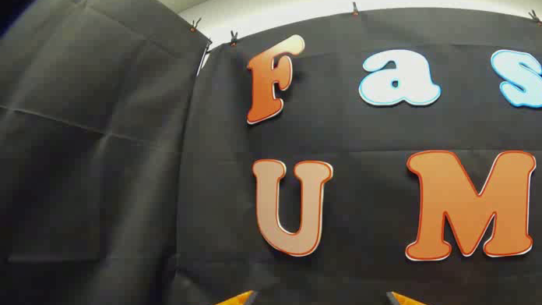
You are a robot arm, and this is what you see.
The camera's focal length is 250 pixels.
Is the surface at <448, 166> located more distant from the camera compared to the surface at <142, 288>? Return a boolean. -> False
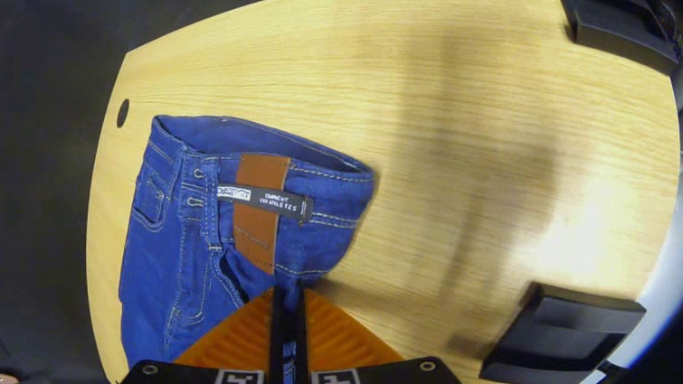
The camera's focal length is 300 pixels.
Is the dark strap-like tag at <264, 200> located more distant from the camera compared to the surface at <251, 23>? Return a boolean. -> False
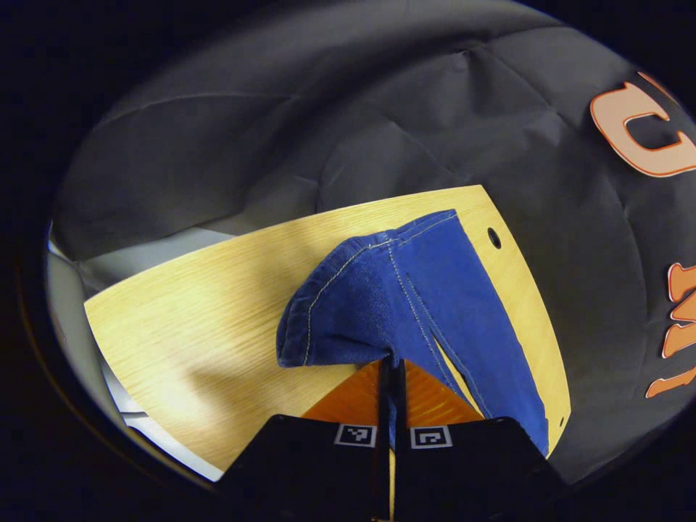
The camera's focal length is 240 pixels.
Is the surface at <325, 143> located more distant from the camera compared to the surface at <434, 349>? Return a boolean. -> True
